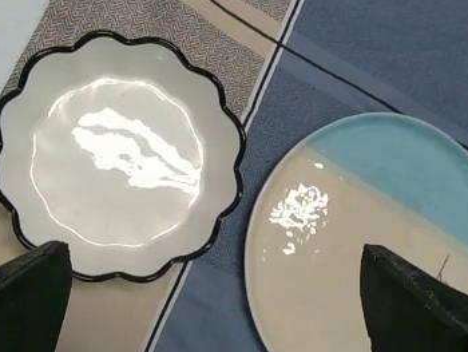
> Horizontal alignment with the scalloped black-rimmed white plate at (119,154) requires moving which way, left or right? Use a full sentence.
To center on the scalloped black-rimmed white plate at (119,154), the arm must translate left.
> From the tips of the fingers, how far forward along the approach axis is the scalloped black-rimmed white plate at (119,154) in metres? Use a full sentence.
Only counting the approach direction, the scalloped black-rimmed white plate at (119,154) is forward of the fingertip plane by 0.143 m.
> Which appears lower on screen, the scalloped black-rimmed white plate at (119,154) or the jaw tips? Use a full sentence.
In the photo, the jaw tips appear lower than the scalloped black-rimmed white plate at (119,154).
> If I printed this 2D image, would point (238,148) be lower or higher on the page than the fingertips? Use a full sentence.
In the 2D image, point (238,148) appears higher than the fingertips.
